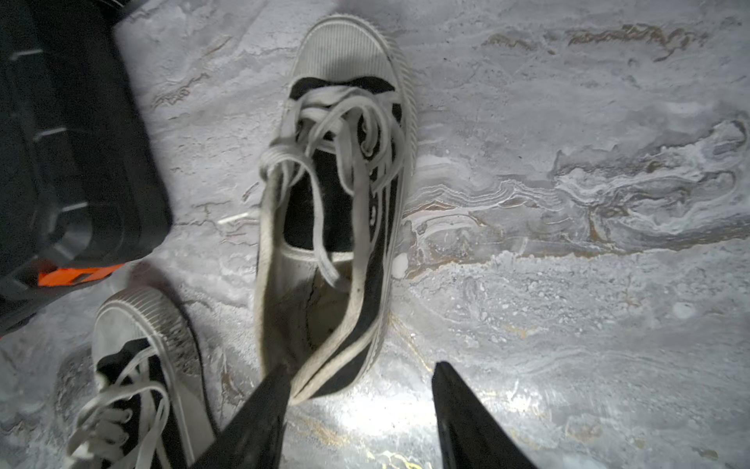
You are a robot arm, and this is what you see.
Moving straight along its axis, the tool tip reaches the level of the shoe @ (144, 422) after 0.06 metres.
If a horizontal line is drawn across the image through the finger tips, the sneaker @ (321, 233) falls above it.
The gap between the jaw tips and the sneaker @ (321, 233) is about 0.08 metres.
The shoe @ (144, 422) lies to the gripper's left.
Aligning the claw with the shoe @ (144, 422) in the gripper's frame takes 0.17 metres to the left and 0.13 metres down.
